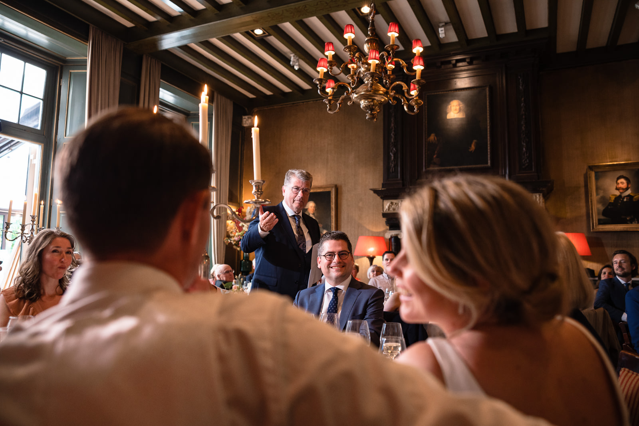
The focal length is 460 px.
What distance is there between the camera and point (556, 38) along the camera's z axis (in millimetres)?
6328

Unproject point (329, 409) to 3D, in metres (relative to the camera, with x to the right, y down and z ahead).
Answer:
(0.01, 0.20, 0.47)

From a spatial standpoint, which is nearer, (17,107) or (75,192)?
(75,192)

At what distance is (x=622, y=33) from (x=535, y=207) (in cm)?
699

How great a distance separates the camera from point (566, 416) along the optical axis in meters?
0.79

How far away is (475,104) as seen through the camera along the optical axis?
22.0 feet

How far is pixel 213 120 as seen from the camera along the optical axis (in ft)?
25.2

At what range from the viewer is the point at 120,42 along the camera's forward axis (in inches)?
236

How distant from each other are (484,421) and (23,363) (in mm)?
516

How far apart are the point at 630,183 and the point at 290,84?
5375 millimetres

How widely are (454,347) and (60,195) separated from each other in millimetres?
664

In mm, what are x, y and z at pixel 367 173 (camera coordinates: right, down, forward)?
(822, -675, 7805)

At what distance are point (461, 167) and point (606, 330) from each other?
3606 millimetres

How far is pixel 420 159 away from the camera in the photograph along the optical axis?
691cm

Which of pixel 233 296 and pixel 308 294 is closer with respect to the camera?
pixel 233 296

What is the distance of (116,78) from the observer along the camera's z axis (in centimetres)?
588

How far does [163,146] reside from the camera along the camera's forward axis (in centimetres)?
61

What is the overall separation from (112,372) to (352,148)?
762 cm

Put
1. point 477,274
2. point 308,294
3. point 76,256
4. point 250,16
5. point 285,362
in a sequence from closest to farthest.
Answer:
point 285,362 → point 477,274 → point 308,294 → point 76,256 → point 250,16

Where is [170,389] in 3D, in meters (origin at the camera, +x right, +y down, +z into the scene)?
(-0.16, 0.18, 0.48)

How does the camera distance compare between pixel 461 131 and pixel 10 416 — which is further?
pixel 461 131

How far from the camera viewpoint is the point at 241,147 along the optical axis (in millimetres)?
8555

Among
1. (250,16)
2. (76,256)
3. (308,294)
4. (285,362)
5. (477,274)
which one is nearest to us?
(285,362)
